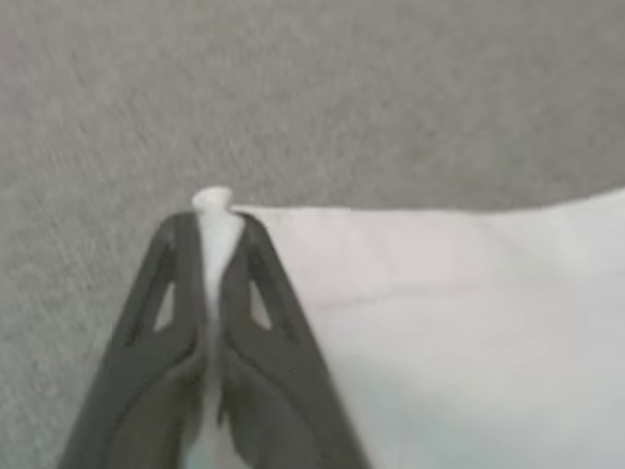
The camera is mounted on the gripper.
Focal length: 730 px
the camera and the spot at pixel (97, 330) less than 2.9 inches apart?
No.
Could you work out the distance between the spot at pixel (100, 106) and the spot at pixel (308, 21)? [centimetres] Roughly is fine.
About 6 centimetres apart.
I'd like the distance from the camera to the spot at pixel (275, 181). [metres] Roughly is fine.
It's roughly 0.15 metres from the lens.
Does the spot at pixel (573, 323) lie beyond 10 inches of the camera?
No.
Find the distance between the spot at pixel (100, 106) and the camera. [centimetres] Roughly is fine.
Somewhere near 16 centimetres.
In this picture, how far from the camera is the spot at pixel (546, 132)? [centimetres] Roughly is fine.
Roughly 17 centimetres.
